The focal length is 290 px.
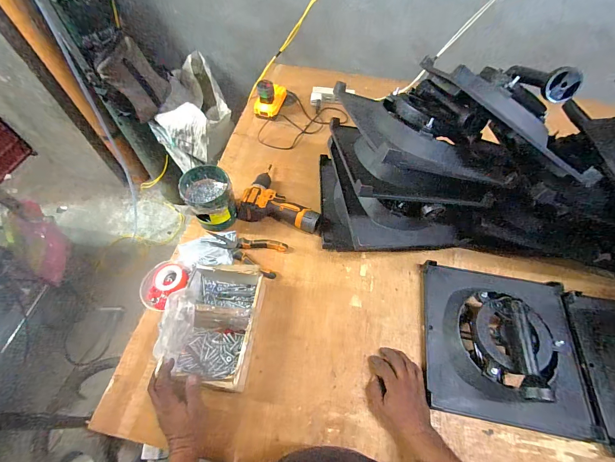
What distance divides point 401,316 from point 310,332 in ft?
0.664

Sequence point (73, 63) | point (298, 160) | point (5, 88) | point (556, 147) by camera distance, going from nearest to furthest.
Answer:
point (556, 147) < point (298, 160) < point (73, 63) < point (5, 88)

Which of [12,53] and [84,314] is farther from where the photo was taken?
[84,314]

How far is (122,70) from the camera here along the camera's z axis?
990 mm

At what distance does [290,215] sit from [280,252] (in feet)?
0.320

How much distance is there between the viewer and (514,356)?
529 millimetres

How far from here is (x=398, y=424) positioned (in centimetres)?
49.9

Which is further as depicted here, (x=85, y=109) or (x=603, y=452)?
(x=85, y=109)

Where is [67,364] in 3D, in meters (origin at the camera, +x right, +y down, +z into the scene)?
(-1.083, 0.602, 1.319)

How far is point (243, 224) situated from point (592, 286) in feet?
2.617

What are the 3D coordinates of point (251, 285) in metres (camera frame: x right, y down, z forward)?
(-0.125, 0.122, 0.656)

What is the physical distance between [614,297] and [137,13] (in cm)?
157.3

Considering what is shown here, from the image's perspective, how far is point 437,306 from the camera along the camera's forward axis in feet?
2.105

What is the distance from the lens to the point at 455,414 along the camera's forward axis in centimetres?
54.9

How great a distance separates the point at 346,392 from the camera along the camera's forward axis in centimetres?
56.3

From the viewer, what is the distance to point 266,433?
527mm

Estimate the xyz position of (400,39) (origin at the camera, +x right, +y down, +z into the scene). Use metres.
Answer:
(0.319, -0.656, 1.000)

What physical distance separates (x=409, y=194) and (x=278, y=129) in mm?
507

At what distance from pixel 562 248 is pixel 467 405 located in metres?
0.412

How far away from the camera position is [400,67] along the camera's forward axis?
106.4cm

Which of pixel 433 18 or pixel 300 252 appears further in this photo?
pixel 433 18

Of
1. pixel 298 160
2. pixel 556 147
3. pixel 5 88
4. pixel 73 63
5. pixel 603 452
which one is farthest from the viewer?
pixel 5 88

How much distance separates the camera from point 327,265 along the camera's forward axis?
70.8cm
